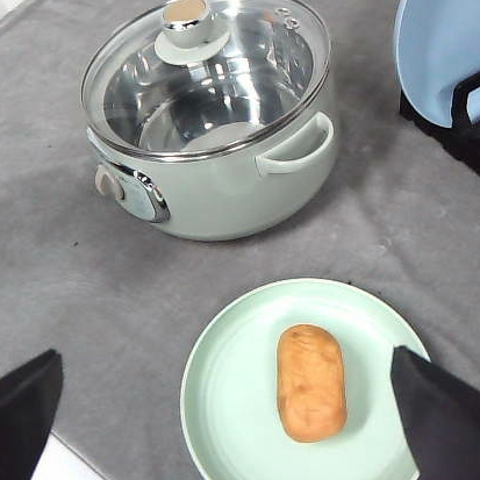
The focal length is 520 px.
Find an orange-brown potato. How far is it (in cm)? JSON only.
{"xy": [312, 400], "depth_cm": 38.4}
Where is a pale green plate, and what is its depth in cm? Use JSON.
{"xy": [350, 475], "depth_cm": 38.8}
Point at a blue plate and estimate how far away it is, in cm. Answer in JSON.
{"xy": [466, 13], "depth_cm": 50.8}
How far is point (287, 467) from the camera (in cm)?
40.0
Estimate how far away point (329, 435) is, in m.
0.384
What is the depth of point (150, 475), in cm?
42.2
